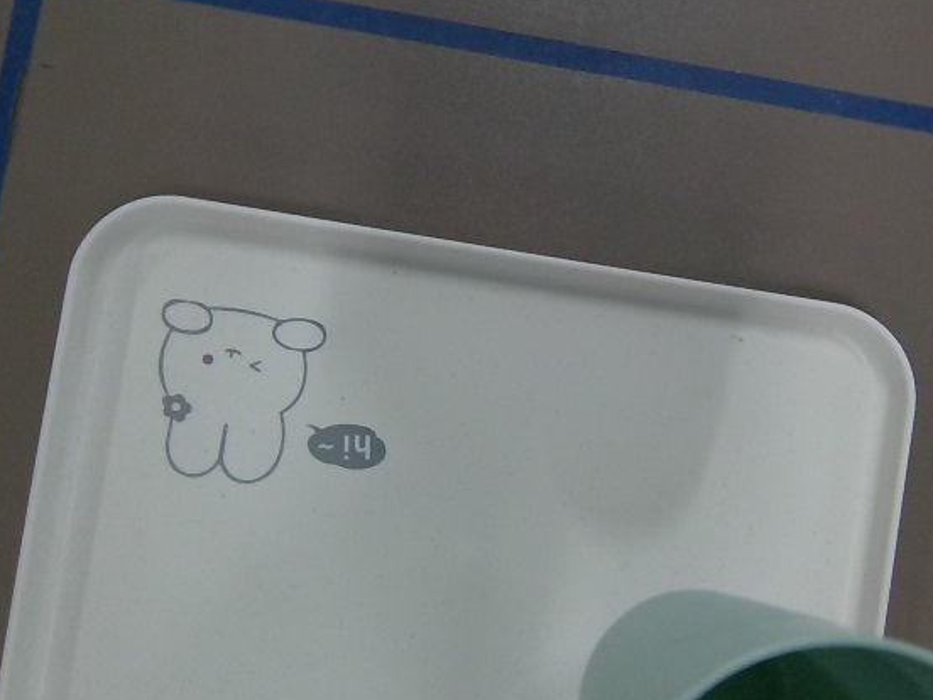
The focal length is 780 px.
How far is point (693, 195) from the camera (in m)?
0.300
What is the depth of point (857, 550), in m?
0.297
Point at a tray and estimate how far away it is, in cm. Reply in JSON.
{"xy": [362, 474], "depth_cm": 28.9}
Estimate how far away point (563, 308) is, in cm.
29.3
